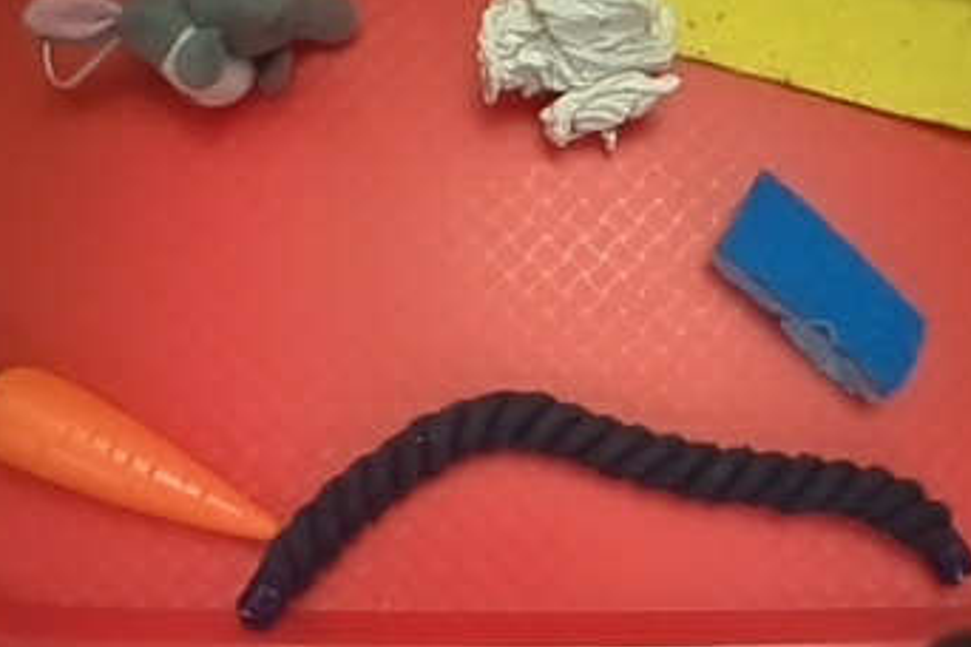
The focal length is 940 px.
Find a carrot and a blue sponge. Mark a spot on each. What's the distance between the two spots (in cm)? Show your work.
Carrot: at (103, 441), depth ≈ 26.2 cm
Blue sponge: at (824, 288), depth ≈ 26.8 cm
Offset in the image plane ≈ 21.0 cm
Depth offset = 26.8 - 26.2 = 0.6 cm
Distance = √(offset in the image plane² + depth offset²) = √(21.0² + 0.6²) = 21.0 cm
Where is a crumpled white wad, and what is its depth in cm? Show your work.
Pixel: (577, 46)
Edge pixels: (477, 49), (673, 60)
Apparent size = √((673 - 477)² + (60 - 49)²) = 196 px
Real size ≈ 5.4 cm
Distance from the camera = focal length · real size / apparent size = 940 · 5.4 / 196 = 25.9 cm
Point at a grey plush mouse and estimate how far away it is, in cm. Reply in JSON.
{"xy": [203, 18], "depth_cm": 25.5}
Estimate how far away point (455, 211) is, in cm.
28.3
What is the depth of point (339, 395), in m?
0.279
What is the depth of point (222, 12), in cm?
25.1
